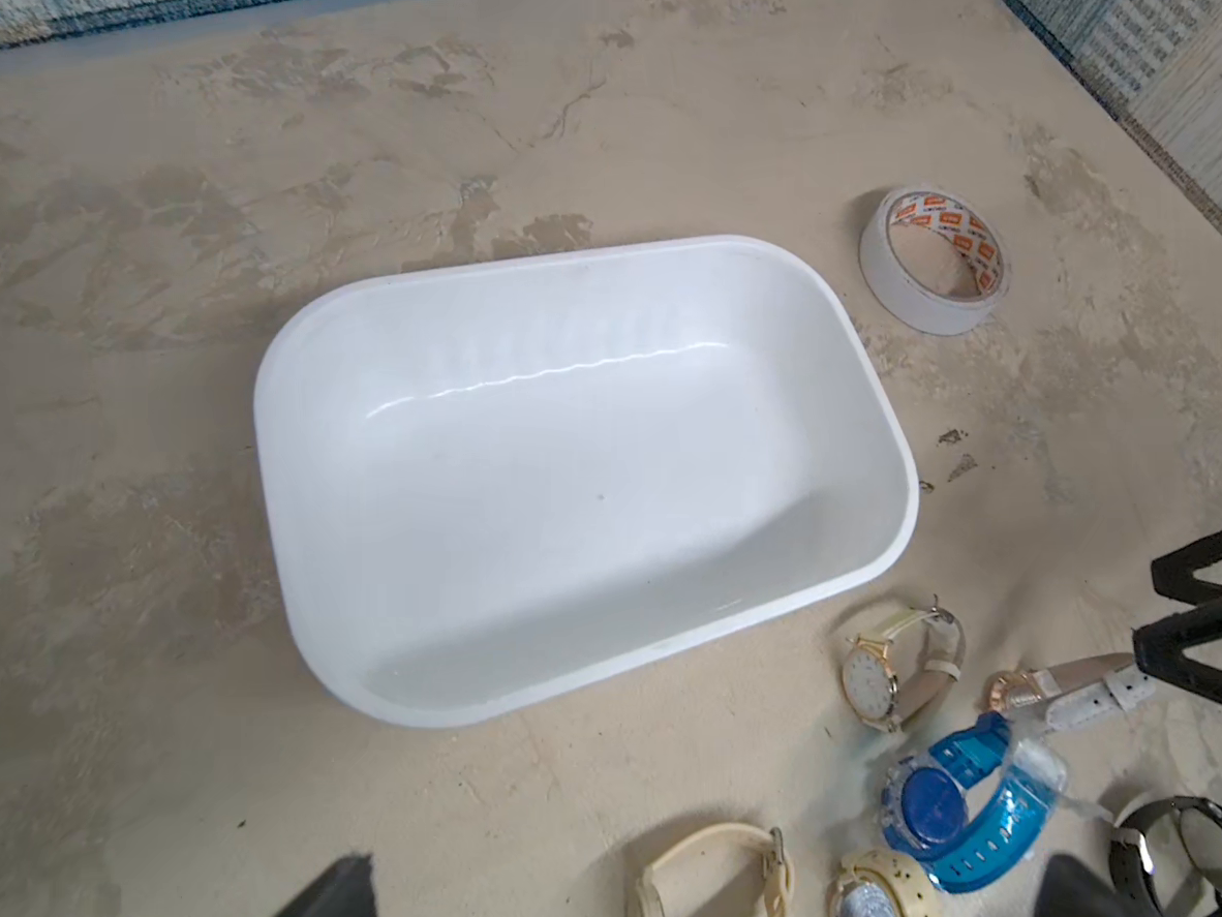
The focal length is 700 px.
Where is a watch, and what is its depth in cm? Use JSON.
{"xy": [884, 701], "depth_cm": 30.0}
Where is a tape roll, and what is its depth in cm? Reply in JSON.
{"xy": [919, 206], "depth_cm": 43.5}
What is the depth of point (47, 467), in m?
0.270
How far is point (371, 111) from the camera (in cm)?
37.4
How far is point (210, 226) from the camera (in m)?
0.325
